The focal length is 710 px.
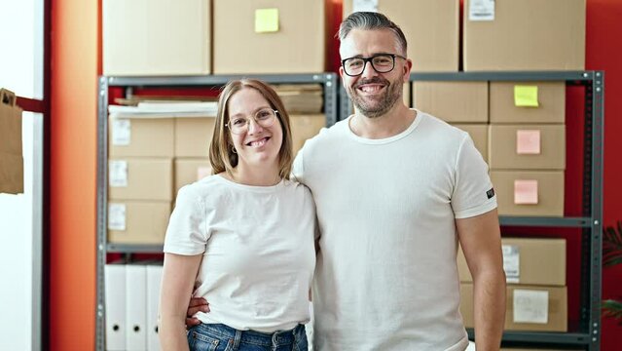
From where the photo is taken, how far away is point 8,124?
247cm

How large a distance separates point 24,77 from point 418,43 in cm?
178

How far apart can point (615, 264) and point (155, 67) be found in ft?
7.00

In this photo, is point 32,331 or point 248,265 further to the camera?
point 32,331

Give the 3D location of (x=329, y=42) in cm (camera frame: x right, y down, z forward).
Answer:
(8, -58, 309)

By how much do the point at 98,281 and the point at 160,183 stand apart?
518mm

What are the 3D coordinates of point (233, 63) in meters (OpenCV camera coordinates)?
(-0.32, -0.46, 2.94)

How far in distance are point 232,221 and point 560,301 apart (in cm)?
172

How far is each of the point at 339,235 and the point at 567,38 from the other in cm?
156

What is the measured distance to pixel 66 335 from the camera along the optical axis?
328 centimetres

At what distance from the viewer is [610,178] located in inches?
128

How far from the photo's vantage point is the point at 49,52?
3248 millimetres

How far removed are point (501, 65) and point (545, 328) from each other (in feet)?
3.47

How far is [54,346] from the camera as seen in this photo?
332 cm

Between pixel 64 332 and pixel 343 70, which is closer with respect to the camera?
pixel 343 70

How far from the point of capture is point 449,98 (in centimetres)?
283

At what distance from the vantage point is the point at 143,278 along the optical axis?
2.98m

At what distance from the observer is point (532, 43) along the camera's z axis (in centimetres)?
279

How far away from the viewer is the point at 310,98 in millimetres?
2910

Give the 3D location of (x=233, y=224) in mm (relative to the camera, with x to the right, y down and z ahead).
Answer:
(-179, 113, 1637)

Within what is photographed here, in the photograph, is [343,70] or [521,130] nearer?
[343,70]
